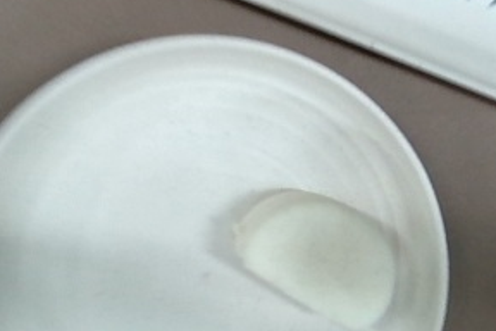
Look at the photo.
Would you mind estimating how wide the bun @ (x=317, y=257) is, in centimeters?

I'd say 4.6 cm.

